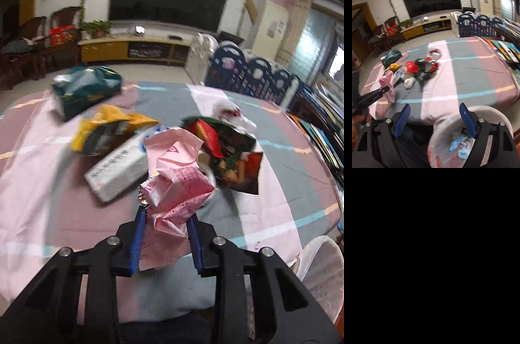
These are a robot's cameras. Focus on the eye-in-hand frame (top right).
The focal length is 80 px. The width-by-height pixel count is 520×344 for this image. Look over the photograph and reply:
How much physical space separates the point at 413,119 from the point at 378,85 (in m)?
0.342

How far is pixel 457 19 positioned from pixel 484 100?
1.509 m

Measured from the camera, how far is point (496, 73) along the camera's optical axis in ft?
0.920

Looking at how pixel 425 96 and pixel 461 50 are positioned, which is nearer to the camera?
pixel 425 96

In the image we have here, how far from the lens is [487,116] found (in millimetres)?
220

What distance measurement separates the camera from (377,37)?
1.796m

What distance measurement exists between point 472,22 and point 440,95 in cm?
158.7

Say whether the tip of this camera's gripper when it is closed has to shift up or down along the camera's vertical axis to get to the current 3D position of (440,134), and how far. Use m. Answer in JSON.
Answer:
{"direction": "down", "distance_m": 0.112}

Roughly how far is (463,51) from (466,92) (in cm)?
26.6

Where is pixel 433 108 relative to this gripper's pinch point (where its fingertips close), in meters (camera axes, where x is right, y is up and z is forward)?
(-0.008, -0.046, 0.135)

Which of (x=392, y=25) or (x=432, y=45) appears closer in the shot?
(x=432, y=45)

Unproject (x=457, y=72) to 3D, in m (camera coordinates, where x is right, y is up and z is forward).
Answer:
(0.091, 0.048, 0.332)

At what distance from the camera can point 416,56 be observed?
0.485 metres

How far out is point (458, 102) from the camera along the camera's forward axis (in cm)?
25.7

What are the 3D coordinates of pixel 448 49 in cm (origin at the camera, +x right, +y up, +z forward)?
(7.5, 20.6, 44.9)

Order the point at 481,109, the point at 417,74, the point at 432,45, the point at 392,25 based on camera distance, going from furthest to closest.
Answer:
the point at 392,25 → the point at 432,45 → the point at 417,74 → the point at 481,109

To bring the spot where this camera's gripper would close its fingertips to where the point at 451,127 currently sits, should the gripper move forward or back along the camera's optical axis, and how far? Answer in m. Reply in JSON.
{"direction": "forward", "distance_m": 0.088}

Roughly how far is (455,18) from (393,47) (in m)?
2.083

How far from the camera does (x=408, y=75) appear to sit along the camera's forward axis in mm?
335

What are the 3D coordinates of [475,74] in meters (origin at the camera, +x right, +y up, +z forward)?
(0.166, 0.042, 0.307)

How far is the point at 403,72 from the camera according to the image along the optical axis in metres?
0.357

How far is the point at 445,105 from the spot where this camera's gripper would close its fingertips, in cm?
14.0

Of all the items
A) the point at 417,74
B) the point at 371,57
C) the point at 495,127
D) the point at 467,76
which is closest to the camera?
the point at 495,127

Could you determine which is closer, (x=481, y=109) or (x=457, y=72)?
(x=481, y=109)

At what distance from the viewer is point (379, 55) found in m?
2.250

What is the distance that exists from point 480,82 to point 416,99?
0.259m

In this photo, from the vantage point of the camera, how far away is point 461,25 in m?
1.140
